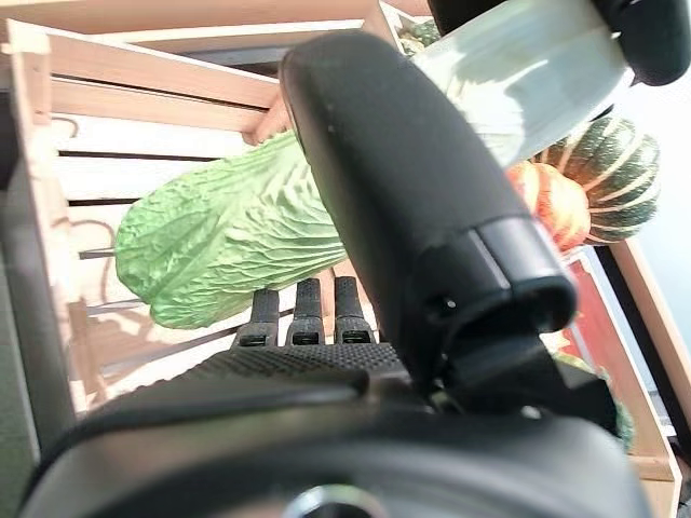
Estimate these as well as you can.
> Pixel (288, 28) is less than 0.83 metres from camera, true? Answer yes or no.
Yes.
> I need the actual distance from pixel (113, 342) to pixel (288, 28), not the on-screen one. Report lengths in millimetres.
517 millimetres.
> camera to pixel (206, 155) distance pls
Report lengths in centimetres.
55 centimetres.
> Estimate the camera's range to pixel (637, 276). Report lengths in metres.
0.61 metres.
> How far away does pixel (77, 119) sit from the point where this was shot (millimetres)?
442 millimetres.
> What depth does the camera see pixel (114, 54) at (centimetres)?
38 centimetres.
